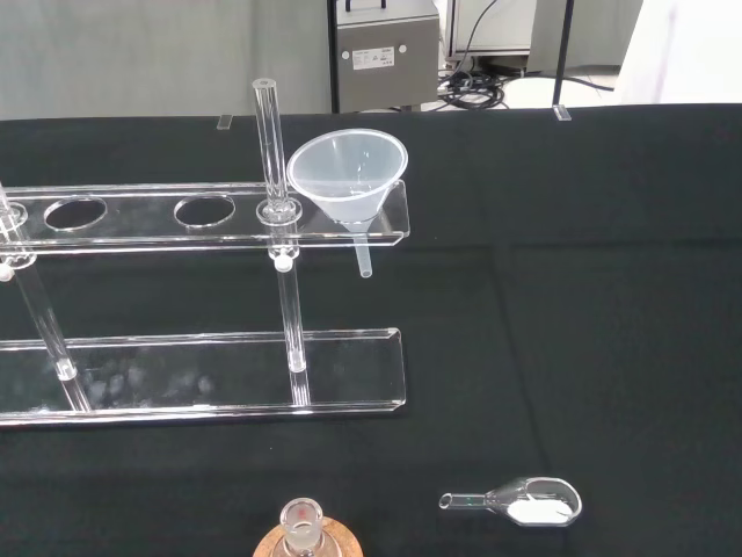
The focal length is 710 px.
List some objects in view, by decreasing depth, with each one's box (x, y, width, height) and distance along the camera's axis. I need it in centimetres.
1. black cable: [430, 71, 75, 40]; 236.4 cm
2. gray metal box: [337, 0, 102, 113]; 188.8 cm
3. clear acrylic rack: [0, 79, 409, 347]; 65.3 cm
4. glass weighing scoop: [438, 477, 144, 50]; 55.3 cm
5. clear plastic funnel: [288, 129, 120, 148]; 54.3 cm
6. glass flask: [271, 498, 71, 59]; 45.4 cm

